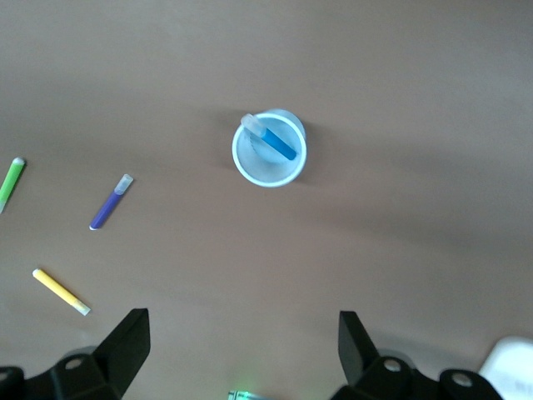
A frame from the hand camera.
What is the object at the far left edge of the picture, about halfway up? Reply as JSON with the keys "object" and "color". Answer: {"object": "marker", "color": "green"}
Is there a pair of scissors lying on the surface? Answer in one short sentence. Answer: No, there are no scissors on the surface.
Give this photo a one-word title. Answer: Markers
How far would my fingertips travel in a straight line to get to the cup seen at 251,171 (centimeters)? Roughly is fine. Spell it out. Answer: Twenty-eight centimetres.
